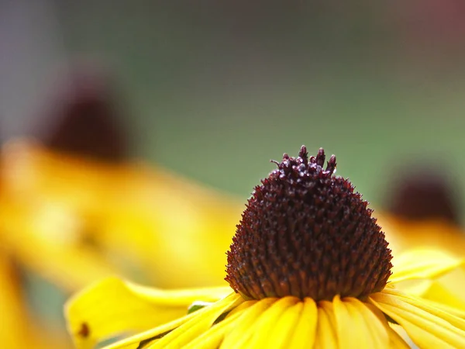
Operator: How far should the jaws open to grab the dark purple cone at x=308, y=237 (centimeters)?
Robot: Approx. 1.7 cm
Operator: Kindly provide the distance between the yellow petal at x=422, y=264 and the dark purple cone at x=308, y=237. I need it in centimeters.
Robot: Approx. 2.4 cm
